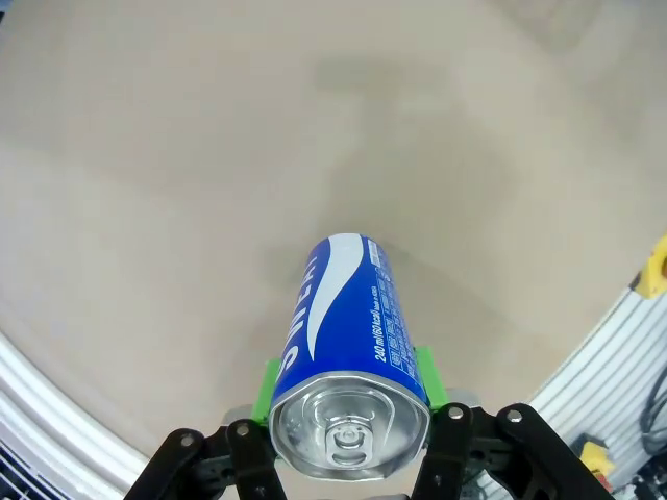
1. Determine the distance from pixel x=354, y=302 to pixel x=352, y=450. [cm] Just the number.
5.4
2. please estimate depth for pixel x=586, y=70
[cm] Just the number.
19.4
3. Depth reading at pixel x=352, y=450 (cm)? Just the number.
11.3
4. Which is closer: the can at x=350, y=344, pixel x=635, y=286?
can at x=350, y=344
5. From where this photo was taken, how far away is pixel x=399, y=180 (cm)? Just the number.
22.8
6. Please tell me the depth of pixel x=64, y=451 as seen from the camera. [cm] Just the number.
34.1
